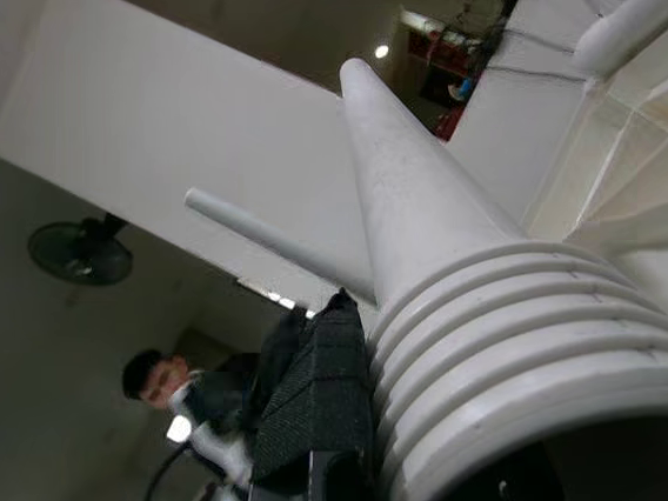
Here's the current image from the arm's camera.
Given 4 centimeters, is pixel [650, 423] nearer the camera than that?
no
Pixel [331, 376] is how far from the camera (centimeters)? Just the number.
7.1
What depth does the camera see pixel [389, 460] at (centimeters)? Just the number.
6.9
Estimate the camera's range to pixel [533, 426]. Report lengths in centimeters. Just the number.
6.1
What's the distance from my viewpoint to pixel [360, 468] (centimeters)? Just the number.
6.6
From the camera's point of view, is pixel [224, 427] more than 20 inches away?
no
